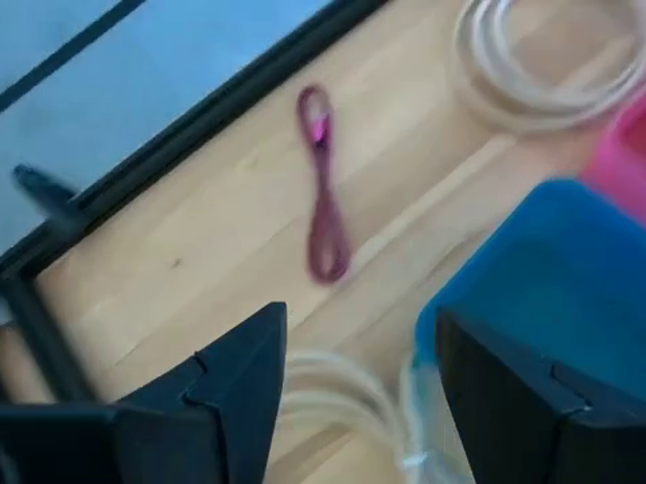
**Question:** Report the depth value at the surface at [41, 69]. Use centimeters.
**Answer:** 151.9 centimeters.

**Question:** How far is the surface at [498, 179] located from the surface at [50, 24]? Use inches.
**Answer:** 72.5 inches.

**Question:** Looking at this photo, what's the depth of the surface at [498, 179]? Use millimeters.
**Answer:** 311 millimeters.

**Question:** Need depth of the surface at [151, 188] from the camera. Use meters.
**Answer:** 0.345 meters.

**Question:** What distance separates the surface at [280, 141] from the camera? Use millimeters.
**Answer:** 342 millimeters.

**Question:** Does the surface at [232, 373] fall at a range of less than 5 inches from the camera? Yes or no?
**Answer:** Yes.

